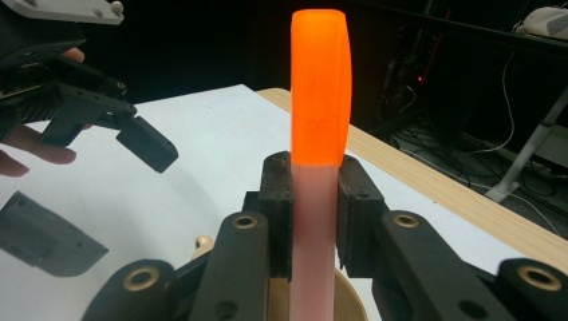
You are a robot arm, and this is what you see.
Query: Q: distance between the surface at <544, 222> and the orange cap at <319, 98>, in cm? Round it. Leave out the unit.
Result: 161
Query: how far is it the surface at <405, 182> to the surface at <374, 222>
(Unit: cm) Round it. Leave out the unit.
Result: 34
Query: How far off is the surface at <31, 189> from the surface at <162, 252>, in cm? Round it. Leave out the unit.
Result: 16
